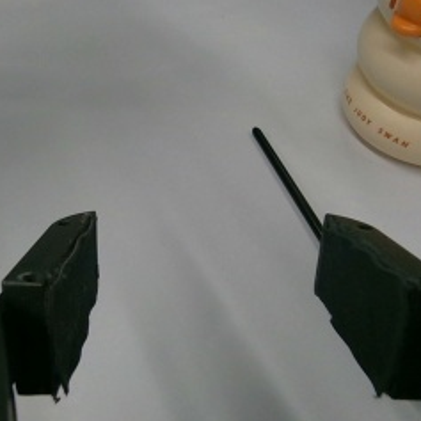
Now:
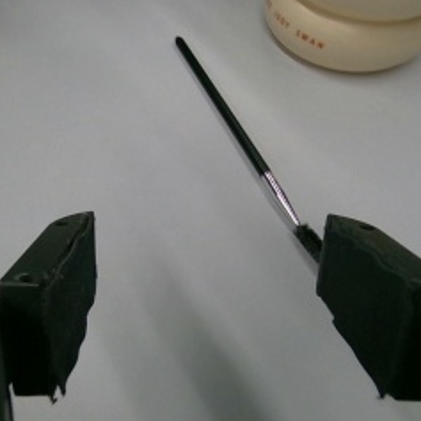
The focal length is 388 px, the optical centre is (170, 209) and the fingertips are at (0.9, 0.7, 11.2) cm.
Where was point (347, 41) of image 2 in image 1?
out of view
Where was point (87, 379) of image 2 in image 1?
out of view
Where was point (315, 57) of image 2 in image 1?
[398, 153]
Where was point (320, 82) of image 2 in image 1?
[403, 175]
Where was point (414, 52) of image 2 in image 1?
out of view
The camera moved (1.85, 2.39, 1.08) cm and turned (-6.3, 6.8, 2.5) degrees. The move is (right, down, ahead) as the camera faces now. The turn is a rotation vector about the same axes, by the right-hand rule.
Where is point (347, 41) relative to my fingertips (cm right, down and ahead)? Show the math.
Match in image 1: out of view, so can't triangulate
Depth ≈ 20.5 cm
Right of the camera ≈ 9.5 cm
Down from the camera ≈ -9.0 cm
From the fingertips = (right, down, depth) − fingertips = (9.5, -9.0, 20.5) − (0.9, 0.7, 11.2) = (8.6, -9.7, 9.3) cm
Between the fingers? no
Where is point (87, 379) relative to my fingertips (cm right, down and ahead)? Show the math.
Match in image 1: out of view, so can't triangulate
Depth ≈ 14.6 cm
Right of the camera = (x − centre x) × depth ÷ focal length = (87 − 170) × 14.6 ÷ 388 = -3.1 cm
Down from the camera = (y − centre y) × depth ÷ focal length = (379 − 209) × 14.6 ÷ 388 = 6.4 cm
From the fingertips = (right, down, depth) − fingertips = (-3.1, 6.4, 14.6) − (0.9, 0.7, 11.2) = (-4.0, 5.7, 3.4) cm
Between the fingers? no
